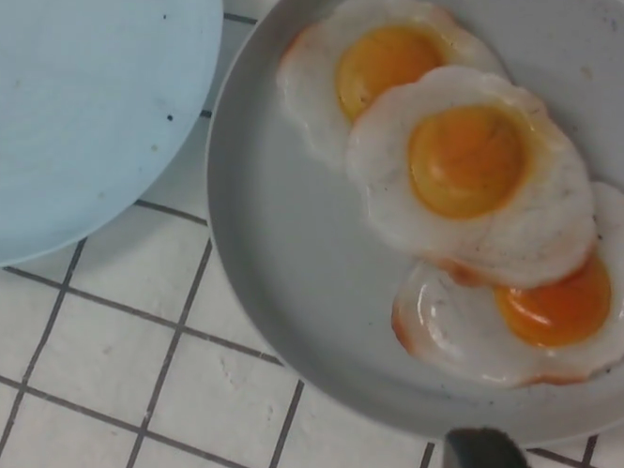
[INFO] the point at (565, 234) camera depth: 28.5 cm
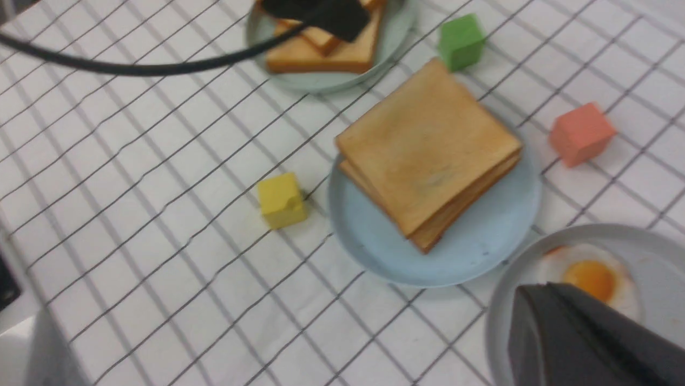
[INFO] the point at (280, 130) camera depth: 51.5 cm
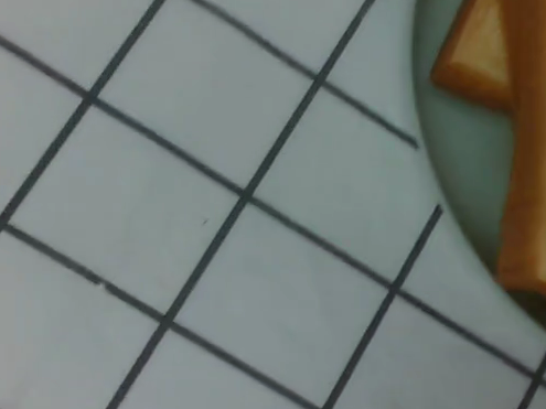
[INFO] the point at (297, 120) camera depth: 27.4 cm
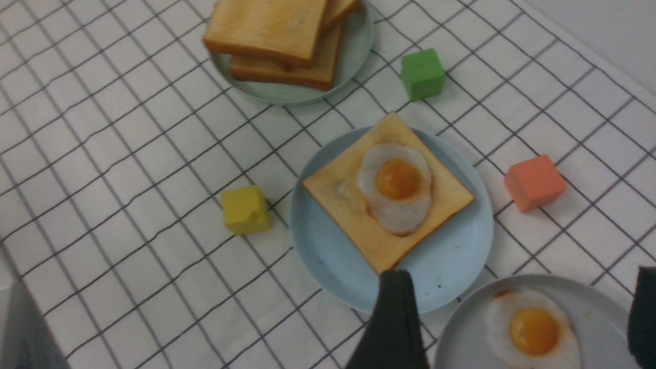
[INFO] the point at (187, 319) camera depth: 42.8 cm
